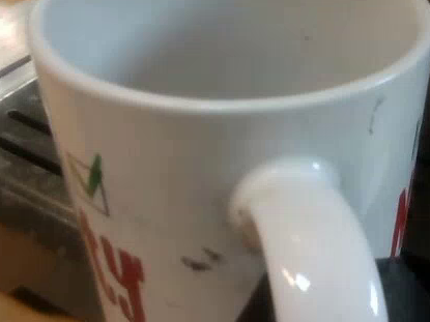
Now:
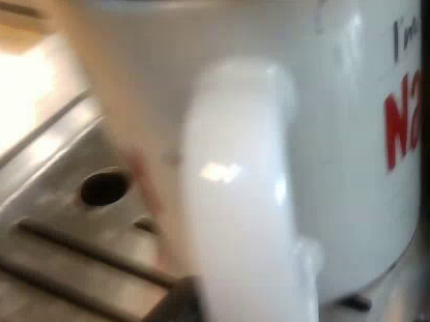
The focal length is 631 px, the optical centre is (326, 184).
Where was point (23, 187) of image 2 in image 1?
[19, 93]
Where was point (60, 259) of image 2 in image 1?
[44, 141]
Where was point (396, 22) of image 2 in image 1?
moved
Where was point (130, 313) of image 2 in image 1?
hidden
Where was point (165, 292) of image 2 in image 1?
hidden
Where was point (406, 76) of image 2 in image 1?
moved
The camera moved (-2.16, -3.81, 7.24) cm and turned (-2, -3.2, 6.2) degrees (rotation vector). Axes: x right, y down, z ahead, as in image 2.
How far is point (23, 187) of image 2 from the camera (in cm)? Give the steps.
In image 1: (19, 93)
Lens distortion: small
Without the rotation = (19, 93) rotated by (2, 3.2, -6.2) degrees = (51, 104)
Disparity in y = 104 - 187 = -83 px
Pixels from centre = 104 - 184 = -80 px
Depth = (focal length * move down - pixels from centre * move ahead) / disparity = (631 * (-3.81) - (-80) * 7.24) / (-83) = (-2404.11 - (-579.2)) / (-83) = -1824.91 / (-83) = 22.0 cm
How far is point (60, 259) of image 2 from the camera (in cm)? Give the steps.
In image 1: (44, 141)
Lens distortion: small
Without the rotation = (44, 141) rotated by (2, 3.2, -6.2) degrees = (81, 148)
Disparity in y = 148 - 259 = -111 px
Pixels from centre = 148 - 184 = -36 px
Depth = (focal length * move down - pixels from centre * move ahead) / disparity = (631 * (-3.81) - (-36) * 7.24) / (-111) = (-2404.11 - (-260.64)) / (-111) = -2143.47 / (-111) = 19.3 cm
